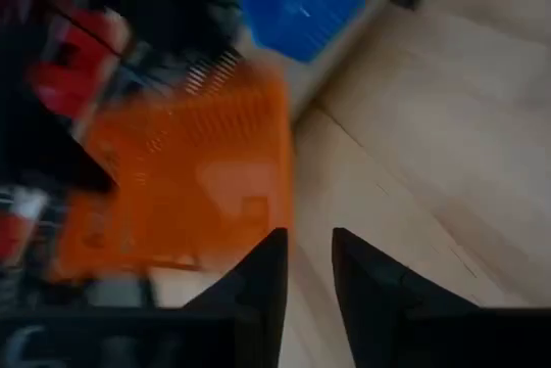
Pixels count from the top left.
Left/right direction to push the orange basket located at (192, 151) to the blue basket located at (296, 26): right.
In this shot, the vertical image direction of the blue basket located at (296, 26) with respect to the orange basket located at (192, 151) is up.
